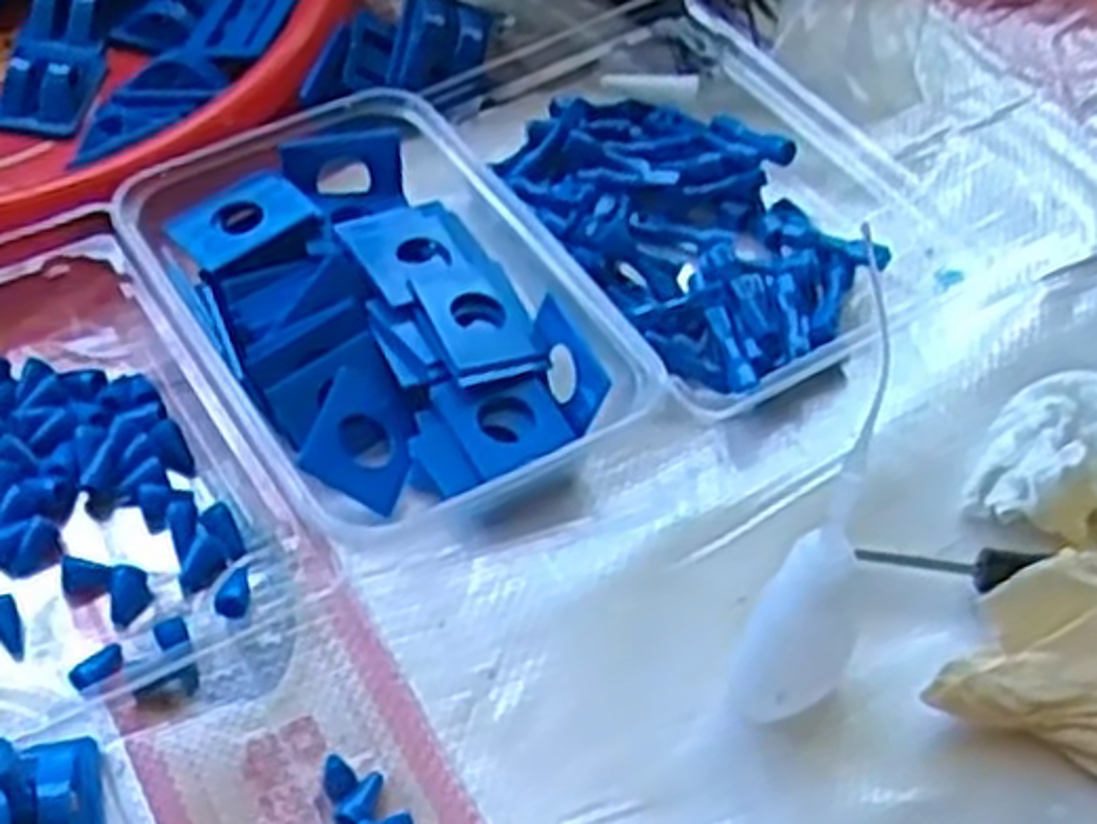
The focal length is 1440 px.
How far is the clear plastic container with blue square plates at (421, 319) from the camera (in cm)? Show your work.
Endpoints: (245, 136), (531, 496)
Actual size ≈ 14.5 cm
Size in pixels = √((531 - 245)² + (496 - 136)²) = 460 px
Depth = focal length · actual size / size in pixels = 1440 · 14.5 / 460 = 45.4 cm
